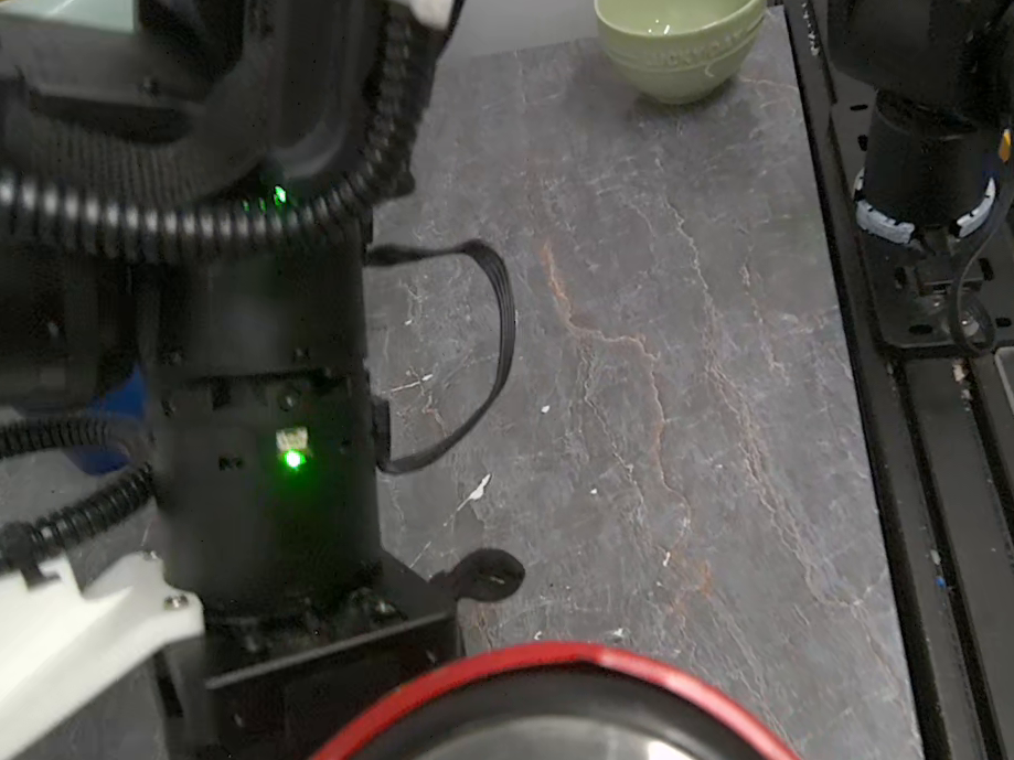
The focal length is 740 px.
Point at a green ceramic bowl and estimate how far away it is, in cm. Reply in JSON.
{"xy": [680, 6], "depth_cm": 54.3}
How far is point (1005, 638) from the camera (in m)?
0.291
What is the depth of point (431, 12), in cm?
11.5
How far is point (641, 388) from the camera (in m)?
0.396
